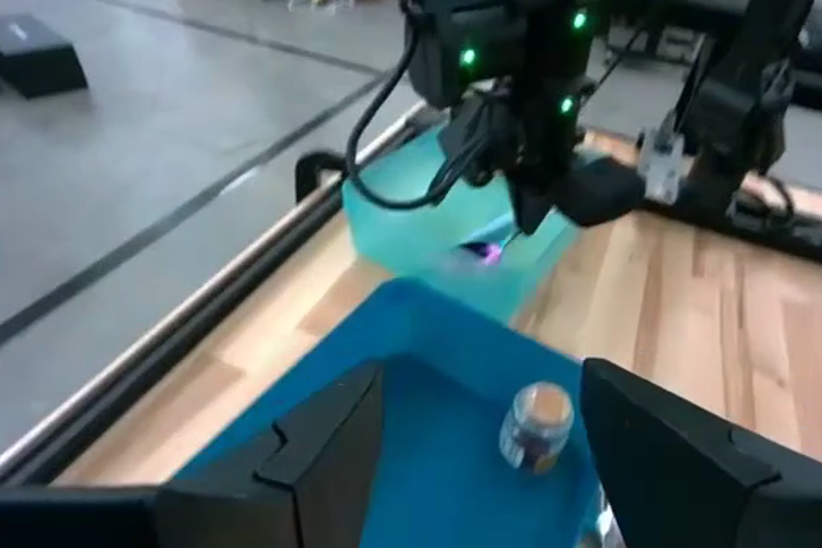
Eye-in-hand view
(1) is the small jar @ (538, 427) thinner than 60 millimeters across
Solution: Yes
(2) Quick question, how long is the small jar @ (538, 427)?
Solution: 62 millimeters
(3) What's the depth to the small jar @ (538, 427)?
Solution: 308 millimeters
